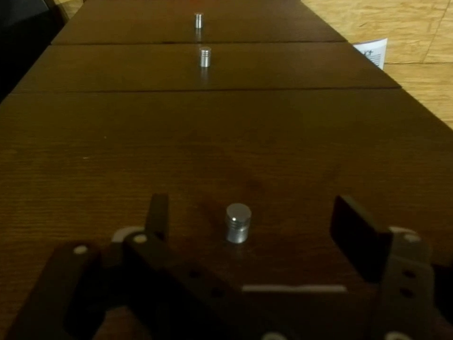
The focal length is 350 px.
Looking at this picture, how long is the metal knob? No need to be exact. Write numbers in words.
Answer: Two centimetres.
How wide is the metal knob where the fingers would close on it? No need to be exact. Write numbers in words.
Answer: One centimetre.
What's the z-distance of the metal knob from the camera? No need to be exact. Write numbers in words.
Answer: Sixteen centimetres.
